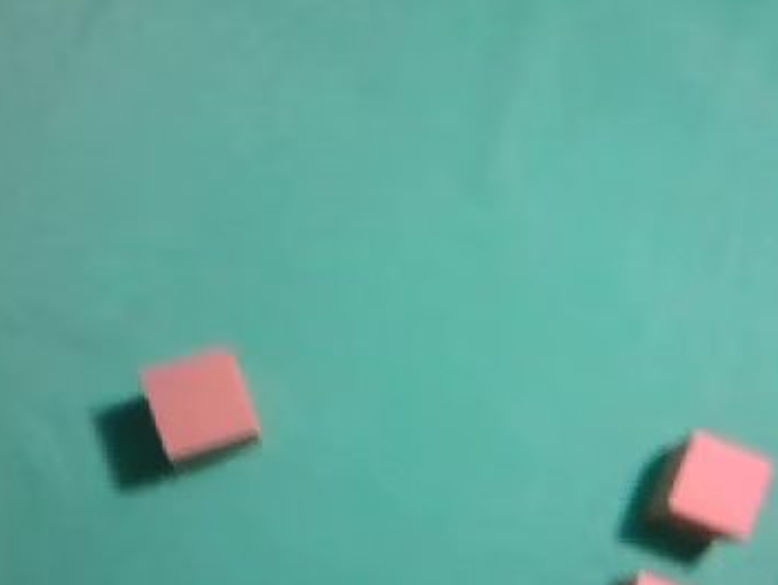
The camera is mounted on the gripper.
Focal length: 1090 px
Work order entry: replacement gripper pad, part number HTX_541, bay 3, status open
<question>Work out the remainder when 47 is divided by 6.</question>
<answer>The remainder is 5.</answer>
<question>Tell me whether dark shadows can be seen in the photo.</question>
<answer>Yes, dark shadows can be seen.</answer>
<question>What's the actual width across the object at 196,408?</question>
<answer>About 1.2 inches.</answer>
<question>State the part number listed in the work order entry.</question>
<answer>The part number is HTX_541.</answer>
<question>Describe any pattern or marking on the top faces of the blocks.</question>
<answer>Plain, with no visible markings</answer>
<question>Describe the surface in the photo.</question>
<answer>A plain teal-green surface</answer>
